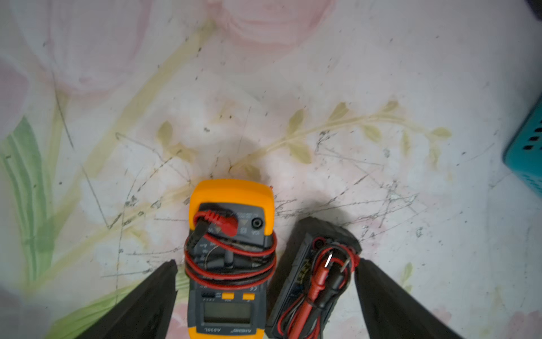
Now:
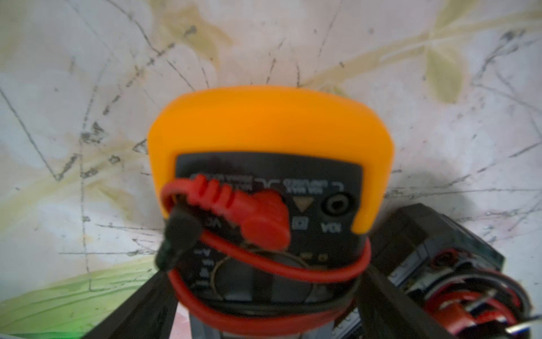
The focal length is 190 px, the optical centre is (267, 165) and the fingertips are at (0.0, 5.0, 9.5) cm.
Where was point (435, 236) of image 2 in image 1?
[311, 231]
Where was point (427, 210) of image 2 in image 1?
[312, 219]
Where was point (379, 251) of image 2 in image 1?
[291, 248]
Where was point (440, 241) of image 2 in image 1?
[314, 233]
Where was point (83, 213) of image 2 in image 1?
[120, 247]
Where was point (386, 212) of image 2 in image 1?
[295, 224]
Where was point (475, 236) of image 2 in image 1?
[339, 230]
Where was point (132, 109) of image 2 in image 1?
[151, 187]
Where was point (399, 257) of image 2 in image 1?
[298, 247]
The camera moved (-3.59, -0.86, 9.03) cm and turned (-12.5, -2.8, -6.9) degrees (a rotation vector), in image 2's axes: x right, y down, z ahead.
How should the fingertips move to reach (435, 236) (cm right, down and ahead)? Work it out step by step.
Match in image 1: (311, 231)
Lens distortion: small
With the camera's turn undone = (311, 231) rotated by (12.5, 2.8, 6.9) degrees = (313, 193)
Disparity in x = 313 - 435 = -122 px
Pixels from centre = 313 - 267 = 46 px
Depth = (focal length * move right - pixels from centre * move ahead) / disparity = (190 * (-3.59) - 46 * 9.03) / (-122) = (-682.1 - 415.38) / (-122) = -1097.48 / (-122) = 9.0 cm
Right of the camera ≈ 8.0 cm
Down from the camera ≈ 3.2 cm
Offset = (right, down, depth) - fingertips = (8.0, 3.2, 9.0) - (0.0, 5.0, 9.5) = (8.0, -1.8, -0.5) cm
Would closing now pinch that exact spot? no
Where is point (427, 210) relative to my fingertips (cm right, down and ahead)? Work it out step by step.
Match in image 1: (312, 219)
Lens distortion: small
With the camera's turn undone = (312, 219) rotated by (12.5, 2.8, 6.9) degrees = (316, 182)
Disparity in x = 316 - 427 = -111 px
Pixels from centre = 316 - 267 = 49 px
Depth = (focal length * move right - pixels from centre * move ahead) / disparity = (190 * (-3.59) - 49 * 9.03) / (-111) = (-682.1 - 442.47) / (-111) = -1124.57 / (-111) = 10.1 cm
Right of the camera = (x - centre x) * depth / focal length = (427 - 267) * 10.1 / 190 = 8.5 cm
Down from the camera = (y - centre y) * depth / focal length = (210 - 165) * 10.1 / 190 = 2.4 cm
Offset = (right, down, depth) - fingertips = (8.5, 2.4, 10.1) - (0.0, 5.0, 9.5) = (8.5, -2.6, 0.6) cm
Would closing now pinch that exact spot? no
